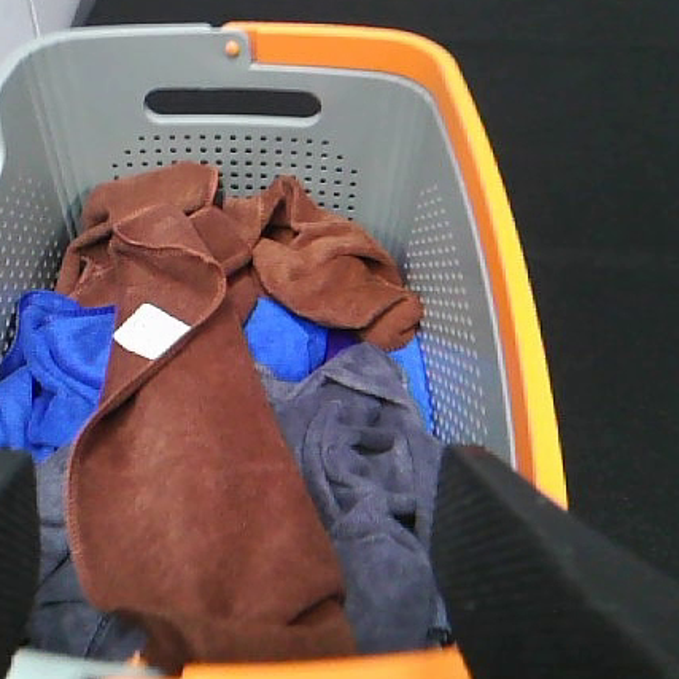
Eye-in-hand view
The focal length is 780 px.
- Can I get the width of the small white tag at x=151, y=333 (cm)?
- I'd say 2.8 centimetres.
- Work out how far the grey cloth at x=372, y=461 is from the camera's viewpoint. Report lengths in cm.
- It's roughly 39.2 centimetres from the lens.
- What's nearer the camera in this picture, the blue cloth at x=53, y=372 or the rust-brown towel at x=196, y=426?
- The rust-brown towel is nearer.
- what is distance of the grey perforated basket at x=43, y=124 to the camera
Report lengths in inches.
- It's 19.3 inches away.
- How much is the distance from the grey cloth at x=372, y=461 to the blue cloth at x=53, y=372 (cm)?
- roughly 17.9 centimetres
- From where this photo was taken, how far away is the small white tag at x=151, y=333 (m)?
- Depth: 0.408 metres.
